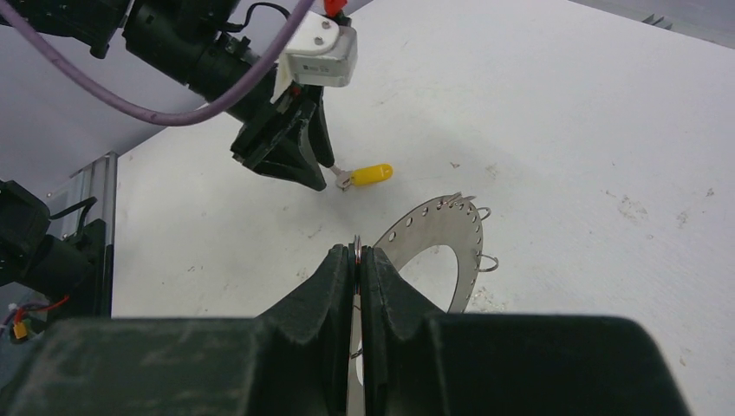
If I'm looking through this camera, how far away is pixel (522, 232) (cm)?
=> Pixel (522, 232) sits about 32.4 cm away.
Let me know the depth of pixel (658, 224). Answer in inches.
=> Looks like 11.4 in.
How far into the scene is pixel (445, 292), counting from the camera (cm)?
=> Roughly 31.5 cm.
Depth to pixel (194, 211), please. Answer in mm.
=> Somewhere near 501 mm.
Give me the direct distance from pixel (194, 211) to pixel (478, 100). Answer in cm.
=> It's about 38.9 cm.
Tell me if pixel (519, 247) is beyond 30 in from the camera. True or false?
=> False
